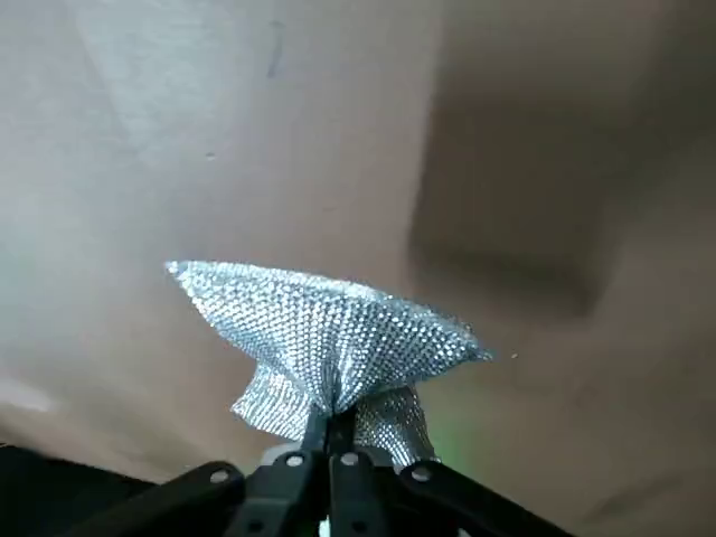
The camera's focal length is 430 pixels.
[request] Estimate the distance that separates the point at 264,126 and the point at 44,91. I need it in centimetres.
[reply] ~11.0 cm
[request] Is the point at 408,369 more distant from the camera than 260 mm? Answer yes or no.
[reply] No.
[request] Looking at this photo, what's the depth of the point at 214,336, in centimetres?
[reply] It's 33.6 cm away.
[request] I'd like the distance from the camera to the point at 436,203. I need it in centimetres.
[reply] I'd estimate 19.1 cm.
